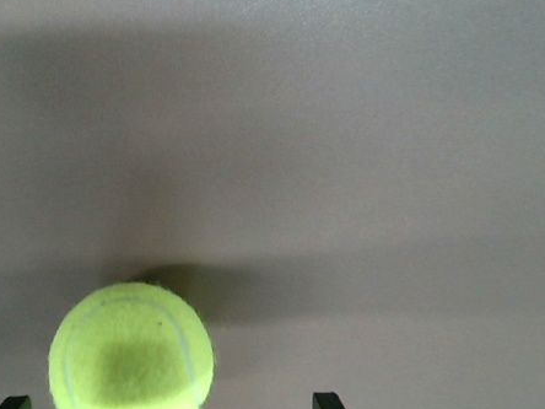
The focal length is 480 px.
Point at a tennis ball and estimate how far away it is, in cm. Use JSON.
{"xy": [131, 359], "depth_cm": 17.4}
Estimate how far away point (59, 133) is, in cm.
19.2
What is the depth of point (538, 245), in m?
0.211
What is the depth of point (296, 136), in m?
0.192
